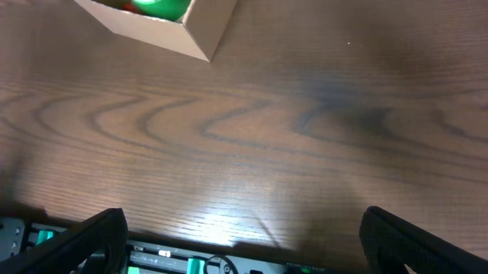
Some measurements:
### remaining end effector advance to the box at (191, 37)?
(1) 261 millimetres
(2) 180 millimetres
1

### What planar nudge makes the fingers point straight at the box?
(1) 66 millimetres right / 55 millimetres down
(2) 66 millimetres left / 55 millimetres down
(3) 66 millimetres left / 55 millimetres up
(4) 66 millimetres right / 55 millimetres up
3

